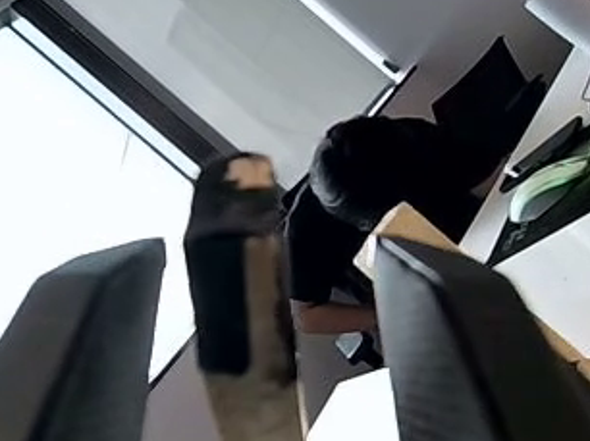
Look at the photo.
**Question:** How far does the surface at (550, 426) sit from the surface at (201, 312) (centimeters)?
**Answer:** 3.8 centimeters

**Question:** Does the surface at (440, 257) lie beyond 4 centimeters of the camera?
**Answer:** Yes

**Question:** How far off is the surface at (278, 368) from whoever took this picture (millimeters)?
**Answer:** 71 millimeters

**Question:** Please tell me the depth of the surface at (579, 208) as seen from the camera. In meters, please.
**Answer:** 0.732 meters

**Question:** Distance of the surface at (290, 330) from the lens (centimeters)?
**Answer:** 7.2 centimeters

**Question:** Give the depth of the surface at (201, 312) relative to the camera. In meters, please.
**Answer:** 0.067 meters

